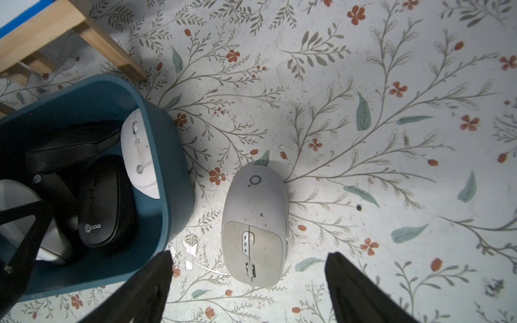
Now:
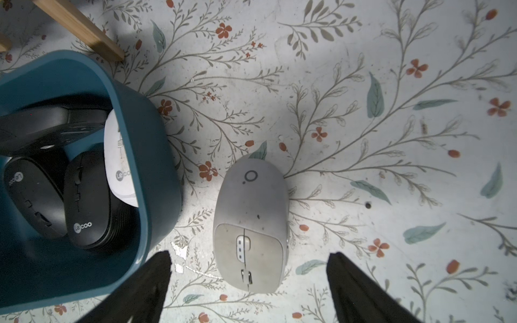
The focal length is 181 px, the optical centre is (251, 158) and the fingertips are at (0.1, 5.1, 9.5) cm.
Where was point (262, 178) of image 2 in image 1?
[265, 182]
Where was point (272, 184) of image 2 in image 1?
[274, 187]
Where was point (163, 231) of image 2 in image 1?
[177, 228]
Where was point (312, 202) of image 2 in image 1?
[309, 205]
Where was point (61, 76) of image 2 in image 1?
[97, 94]
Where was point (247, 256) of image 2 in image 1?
[251, 250]
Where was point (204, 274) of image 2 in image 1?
[211, 270]
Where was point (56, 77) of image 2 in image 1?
[93, 95]
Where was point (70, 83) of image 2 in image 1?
[103, 99]
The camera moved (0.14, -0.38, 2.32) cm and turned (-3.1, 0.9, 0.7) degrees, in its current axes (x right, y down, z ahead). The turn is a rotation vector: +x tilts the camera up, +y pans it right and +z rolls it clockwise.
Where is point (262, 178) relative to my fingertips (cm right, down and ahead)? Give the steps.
Same point in image 1: (265, 182)
Lens distortion: small
With the camera's turn undone = (265, 182) rotated by (3.1, -0.9, -0.7) degrees = (262, 172)
Disparity in y = 172 − 178 = -6 px, too small to triangulate
Depth by eye ≈ 14.7 cm
Right of the camera = (x − centre x) × depth / focal length = (262 − 251) × 14.7 / 181 = 0.9 cm
Down from the camera = (y − centre y) × depth / focal length = (178 − 158) × 14.7 / 181 = 1.6 cm
Offset = (right, down, depth) − fingertips = (0.9, 1.6, 14.7) − (0.1, 5.1, 9.5) = (0.8, -3.5, 5.2) cm
Between the fingers? no
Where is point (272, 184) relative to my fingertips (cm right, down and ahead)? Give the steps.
Same point in image 1: (274, 187)
Lens distortion: small
With the camera's turn undone = (274, 187) rotated by (3.1, -0.9, -0.7) degrees = (271, 177)
Disparity in y = 177 − 184 = -7 px, too small to triangulate
Depth by eye ≈ 14.7 cm
Right of the camera ≈ 1.7 cm
Down from the camera ≈ 1.9 cm
Offset = (right, down, depth) − fingertips = (1.7, 1.9, 14.7) − (0.1, 5.1, 9.5) = (1.6, -3.2, 5.2) cm
Between the fingers? no
